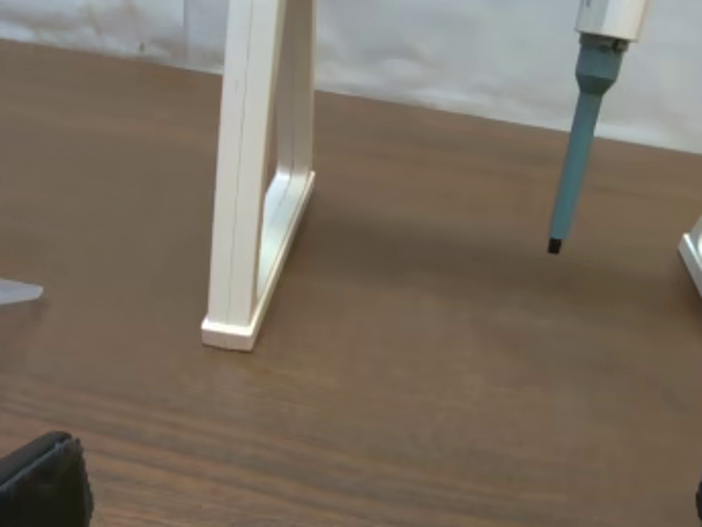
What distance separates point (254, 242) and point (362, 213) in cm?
14.8

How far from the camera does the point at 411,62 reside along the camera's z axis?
582 mm

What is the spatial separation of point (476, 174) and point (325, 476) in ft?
0.963

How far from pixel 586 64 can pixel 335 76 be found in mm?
376

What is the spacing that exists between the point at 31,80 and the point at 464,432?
0.465 metres

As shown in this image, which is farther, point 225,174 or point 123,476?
point 225,174

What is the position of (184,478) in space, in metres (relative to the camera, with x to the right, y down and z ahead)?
(-0.066, 0.086, 0.277)

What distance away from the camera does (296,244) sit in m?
0.413

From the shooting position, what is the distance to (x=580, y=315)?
0.383m

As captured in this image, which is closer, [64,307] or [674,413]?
[674,413]

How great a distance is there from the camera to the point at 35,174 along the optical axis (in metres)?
0.446

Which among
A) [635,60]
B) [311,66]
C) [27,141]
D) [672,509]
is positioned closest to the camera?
[672,509]

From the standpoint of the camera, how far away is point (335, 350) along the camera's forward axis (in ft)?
1.124

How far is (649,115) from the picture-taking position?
576mm

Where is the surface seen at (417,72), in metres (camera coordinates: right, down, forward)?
(0.060, -0.170, 0.586)

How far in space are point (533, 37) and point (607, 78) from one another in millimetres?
334

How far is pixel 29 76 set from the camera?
565 millimetres

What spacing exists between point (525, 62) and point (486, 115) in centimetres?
5.8

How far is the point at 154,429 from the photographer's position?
11.61 inches

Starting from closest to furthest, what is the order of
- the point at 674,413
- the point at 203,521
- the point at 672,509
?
the point at 203,521 → the point at 672,509 → the point at 674,413

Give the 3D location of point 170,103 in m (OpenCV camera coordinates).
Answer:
(-0.147, -0.132, 0.554)

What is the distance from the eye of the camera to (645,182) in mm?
526

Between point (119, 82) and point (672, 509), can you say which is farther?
point (119, 82)
